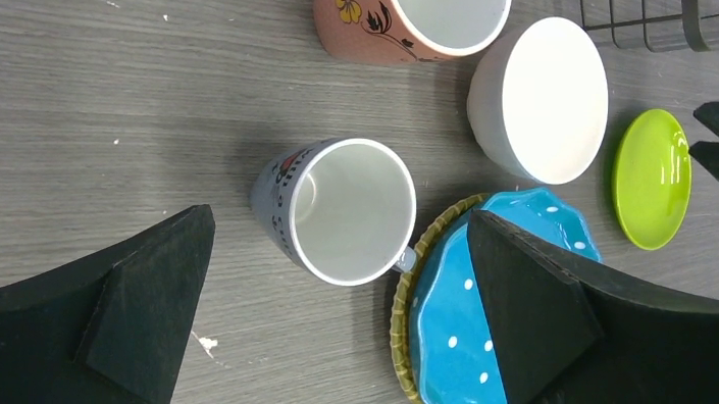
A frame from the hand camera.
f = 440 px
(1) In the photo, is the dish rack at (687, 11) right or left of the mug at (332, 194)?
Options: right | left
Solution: right
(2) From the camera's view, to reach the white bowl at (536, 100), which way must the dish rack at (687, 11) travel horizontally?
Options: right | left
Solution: left
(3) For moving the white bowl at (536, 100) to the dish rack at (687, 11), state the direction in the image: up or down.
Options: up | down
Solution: up
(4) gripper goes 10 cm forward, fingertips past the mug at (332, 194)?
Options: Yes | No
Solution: Yes
